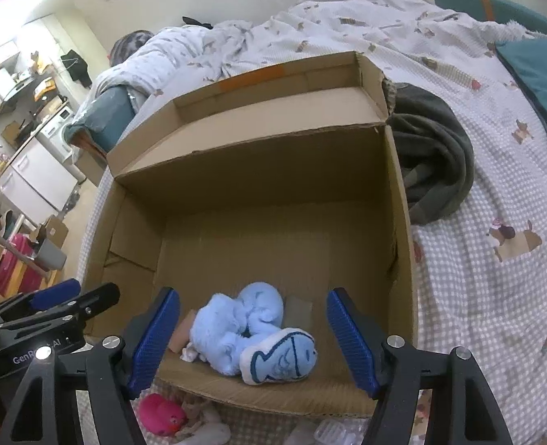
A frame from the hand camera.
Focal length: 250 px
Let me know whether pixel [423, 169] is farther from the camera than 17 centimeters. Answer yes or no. Yes
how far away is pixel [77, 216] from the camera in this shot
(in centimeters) Roughly 173.7 centimeters from the viewpoint.
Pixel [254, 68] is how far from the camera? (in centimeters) Depth: 66.7 centimeters.
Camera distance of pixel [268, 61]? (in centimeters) Pixel [268, 61] sits about 68.3 centimeters away.
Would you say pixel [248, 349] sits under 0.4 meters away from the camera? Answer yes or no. Yes
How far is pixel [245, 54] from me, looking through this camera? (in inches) 31.5 inches.
